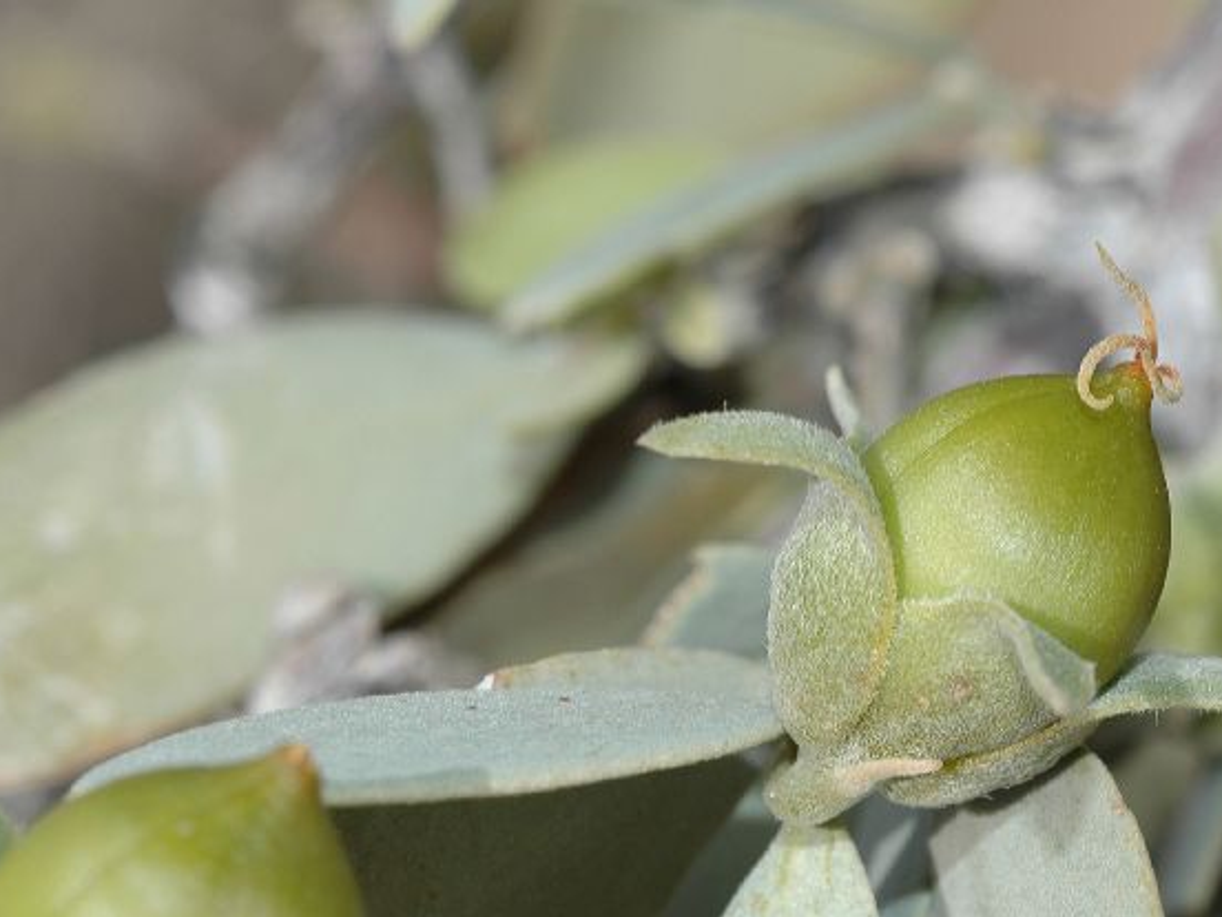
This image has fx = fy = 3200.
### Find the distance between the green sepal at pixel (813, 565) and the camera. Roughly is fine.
0.13 metres

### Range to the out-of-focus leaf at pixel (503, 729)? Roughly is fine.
0.13 metres

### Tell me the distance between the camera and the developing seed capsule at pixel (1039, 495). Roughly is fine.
0.13 metres

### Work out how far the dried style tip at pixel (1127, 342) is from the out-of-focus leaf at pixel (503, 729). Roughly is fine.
0.03 metres

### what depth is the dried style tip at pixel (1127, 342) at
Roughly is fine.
0.14 metres

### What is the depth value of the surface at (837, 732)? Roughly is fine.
0.14 metres

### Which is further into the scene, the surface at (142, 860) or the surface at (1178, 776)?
the surface at (1178, 776)

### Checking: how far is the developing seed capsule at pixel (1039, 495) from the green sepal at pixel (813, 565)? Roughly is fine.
0.01 metres

